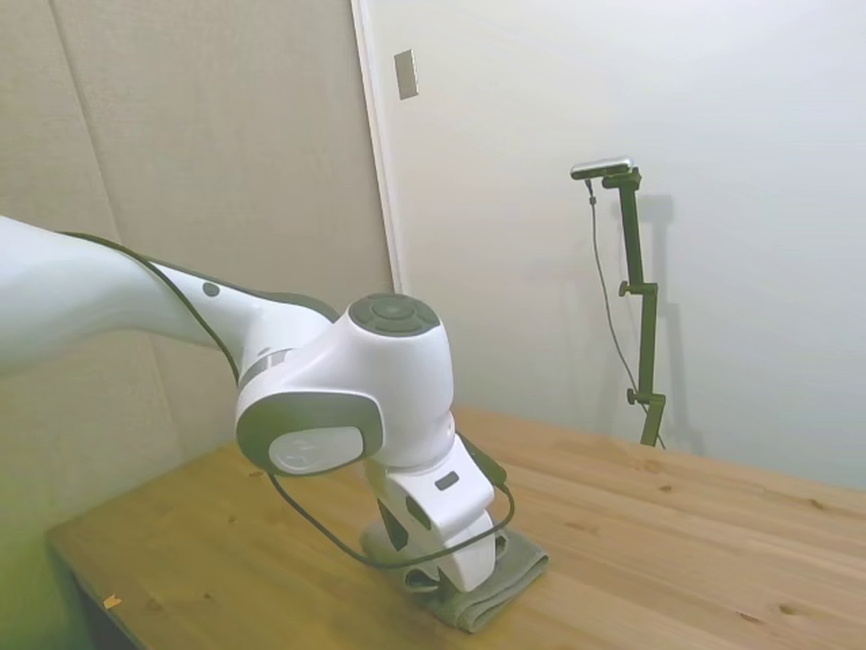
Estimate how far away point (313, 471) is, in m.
0.409
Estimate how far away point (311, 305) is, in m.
0.498
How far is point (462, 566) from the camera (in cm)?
45.0
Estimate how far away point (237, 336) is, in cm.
47.6
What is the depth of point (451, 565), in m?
0.476
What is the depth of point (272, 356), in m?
0.423
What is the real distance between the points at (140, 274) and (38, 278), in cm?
9.1
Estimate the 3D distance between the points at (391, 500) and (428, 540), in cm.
6.1
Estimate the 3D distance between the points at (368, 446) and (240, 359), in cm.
16.1
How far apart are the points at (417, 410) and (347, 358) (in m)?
0.071
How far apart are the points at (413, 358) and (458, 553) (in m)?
0.176
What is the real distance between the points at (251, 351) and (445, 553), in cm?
24.9
